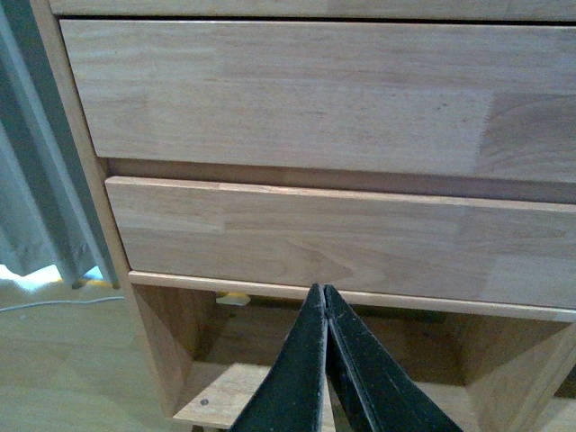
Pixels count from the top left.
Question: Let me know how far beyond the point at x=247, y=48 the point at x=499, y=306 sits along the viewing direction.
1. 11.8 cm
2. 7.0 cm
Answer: 1.

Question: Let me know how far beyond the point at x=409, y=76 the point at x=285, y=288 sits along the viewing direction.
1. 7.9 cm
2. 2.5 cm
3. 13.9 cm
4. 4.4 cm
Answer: 3.

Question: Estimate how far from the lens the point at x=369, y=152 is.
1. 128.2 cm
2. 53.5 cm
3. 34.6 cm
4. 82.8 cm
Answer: 3.

